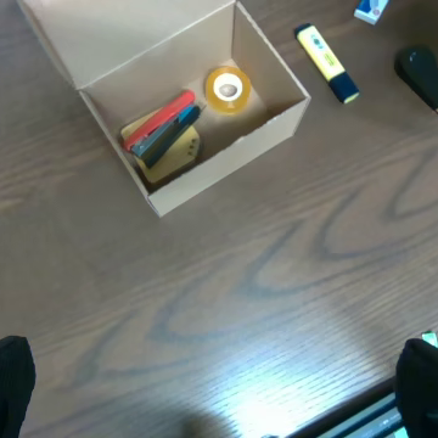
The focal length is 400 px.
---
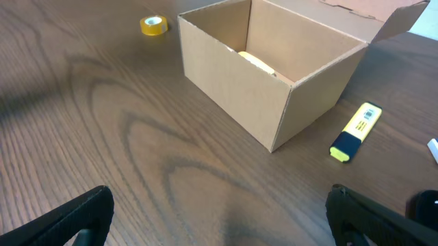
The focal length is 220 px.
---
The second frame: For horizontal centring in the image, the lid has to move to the left.
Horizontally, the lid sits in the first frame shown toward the left.
